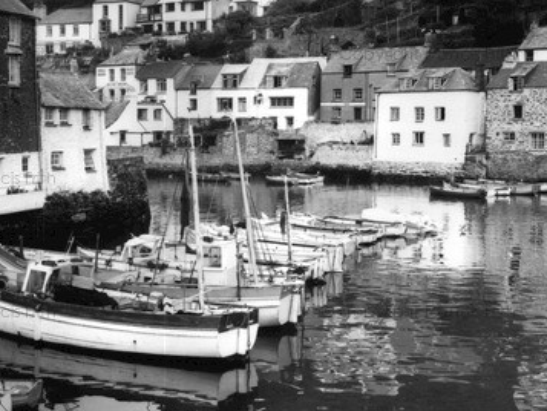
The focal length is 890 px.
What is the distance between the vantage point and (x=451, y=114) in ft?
255

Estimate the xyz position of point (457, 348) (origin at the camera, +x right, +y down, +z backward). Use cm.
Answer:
(534, 417, -2638)

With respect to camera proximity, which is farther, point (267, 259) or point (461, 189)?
point (461, 189)

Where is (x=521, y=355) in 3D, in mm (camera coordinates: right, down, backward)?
(6996, 4215, -25729)

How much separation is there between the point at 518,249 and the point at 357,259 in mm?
8282

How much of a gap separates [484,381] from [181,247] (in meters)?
15.0

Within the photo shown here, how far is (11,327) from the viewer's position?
86.8 feet

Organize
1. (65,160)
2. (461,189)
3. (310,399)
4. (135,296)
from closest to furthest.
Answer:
(310,399), (135,296), (65,160), (461,189)

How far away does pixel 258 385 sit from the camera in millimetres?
23260

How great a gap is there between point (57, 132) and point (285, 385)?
2603cm

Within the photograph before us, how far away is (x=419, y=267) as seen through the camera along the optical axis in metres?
39.8

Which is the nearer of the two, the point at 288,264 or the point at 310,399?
the point at 310,399

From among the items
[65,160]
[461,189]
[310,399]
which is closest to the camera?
[310,399]

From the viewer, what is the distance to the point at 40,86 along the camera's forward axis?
147 feet

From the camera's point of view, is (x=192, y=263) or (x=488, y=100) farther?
(x=488, y=100)

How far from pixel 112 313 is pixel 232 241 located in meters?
8.22

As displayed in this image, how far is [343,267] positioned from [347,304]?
756 centimetres

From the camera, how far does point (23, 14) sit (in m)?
42.5

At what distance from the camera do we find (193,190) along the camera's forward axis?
27.1 metres

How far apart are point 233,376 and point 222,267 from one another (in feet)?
23.3

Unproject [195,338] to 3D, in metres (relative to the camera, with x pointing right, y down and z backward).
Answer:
(-2.10, 3.55, -23.75)

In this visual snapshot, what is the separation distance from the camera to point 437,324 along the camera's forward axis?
29381 millimetres

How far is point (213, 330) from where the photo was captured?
77.3 ft
